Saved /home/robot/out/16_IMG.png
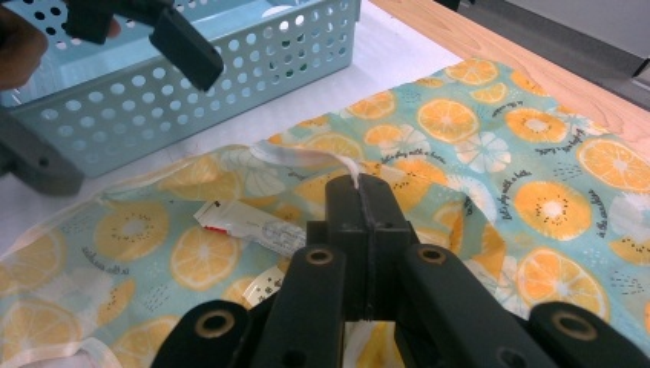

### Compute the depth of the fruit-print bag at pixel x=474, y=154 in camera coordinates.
26.3 centimetres

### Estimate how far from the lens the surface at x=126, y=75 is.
22.6 centimetres

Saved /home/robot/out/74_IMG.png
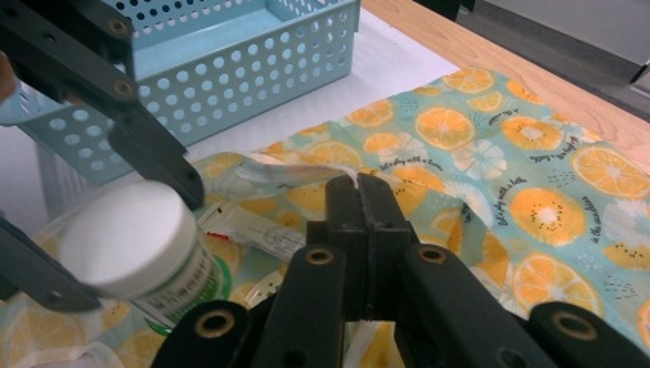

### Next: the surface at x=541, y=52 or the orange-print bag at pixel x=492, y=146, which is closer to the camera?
The orange-print bag at pixel x=492, y=146

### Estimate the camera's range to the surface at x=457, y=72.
33.7 centimetres

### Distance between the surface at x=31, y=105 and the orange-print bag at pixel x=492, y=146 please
36.7 centimetres

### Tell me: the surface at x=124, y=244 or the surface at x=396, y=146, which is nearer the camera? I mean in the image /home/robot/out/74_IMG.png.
The surface at x=124, y=244

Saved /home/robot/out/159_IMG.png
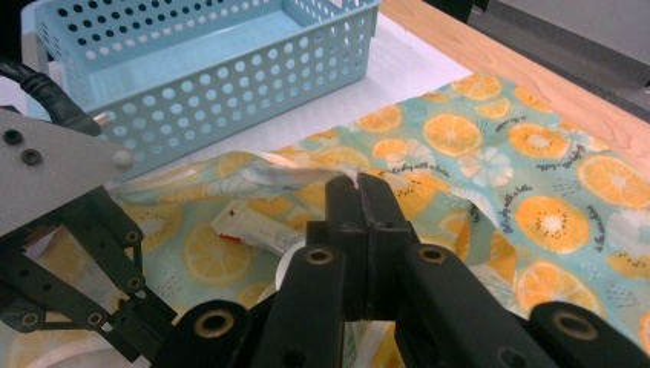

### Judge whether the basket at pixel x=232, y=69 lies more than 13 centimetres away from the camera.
Yes

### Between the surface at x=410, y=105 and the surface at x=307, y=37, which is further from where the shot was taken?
The surface at x=410, y=105

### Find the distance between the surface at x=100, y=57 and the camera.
38.8 centimetres

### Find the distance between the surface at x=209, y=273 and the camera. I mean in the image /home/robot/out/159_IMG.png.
23.8 centimetres

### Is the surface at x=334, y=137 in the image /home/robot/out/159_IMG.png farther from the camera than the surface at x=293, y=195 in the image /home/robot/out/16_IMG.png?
Yes

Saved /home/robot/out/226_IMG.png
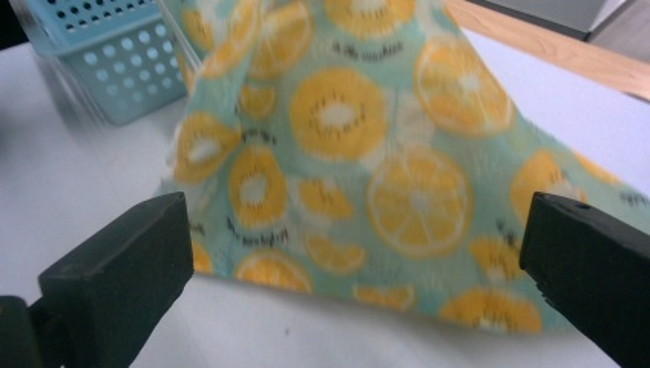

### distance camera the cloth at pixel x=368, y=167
16.9 centimetres

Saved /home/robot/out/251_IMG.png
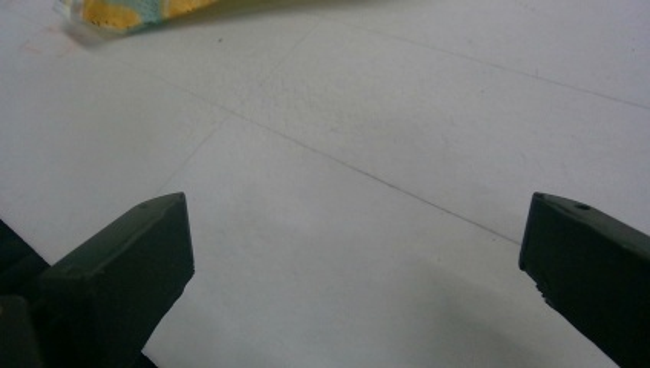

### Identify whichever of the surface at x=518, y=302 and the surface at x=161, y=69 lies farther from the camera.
The surface at x=161, y=69

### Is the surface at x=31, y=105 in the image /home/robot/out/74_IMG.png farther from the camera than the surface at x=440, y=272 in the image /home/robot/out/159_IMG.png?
Yes

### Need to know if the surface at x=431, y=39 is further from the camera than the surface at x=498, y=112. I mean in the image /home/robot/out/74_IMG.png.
Yes

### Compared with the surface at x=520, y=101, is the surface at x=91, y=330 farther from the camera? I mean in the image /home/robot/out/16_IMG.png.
No

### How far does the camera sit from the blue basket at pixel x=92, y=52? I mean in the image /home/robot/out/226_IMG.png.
25.9 centimetres

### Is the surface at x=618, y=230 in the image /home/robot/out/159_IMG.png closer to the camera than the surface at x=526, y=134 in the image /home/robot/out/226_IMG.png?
No

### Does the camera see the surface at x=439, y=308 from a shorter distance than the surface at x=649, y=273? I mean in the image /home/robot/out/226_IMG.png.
No

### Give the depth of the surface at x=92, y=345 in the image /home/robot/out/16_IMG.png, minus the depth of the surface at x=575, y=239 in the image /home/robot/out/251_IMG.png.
11.9 centimetres

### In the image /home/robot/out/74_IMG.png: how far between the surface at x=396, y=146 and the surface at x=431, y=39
22.2 centimetres

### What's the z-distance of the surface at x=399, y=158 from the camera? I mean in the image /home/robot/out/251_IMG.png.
15.4 centimetres

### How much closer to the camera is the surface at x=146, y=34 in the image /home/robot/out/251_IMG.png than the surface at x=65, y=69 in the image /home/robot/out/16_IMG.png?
13.8 centimetres

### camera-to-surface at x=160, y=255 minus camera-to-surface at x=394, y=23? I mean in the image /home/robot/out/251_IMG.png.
-12.8 centimetres

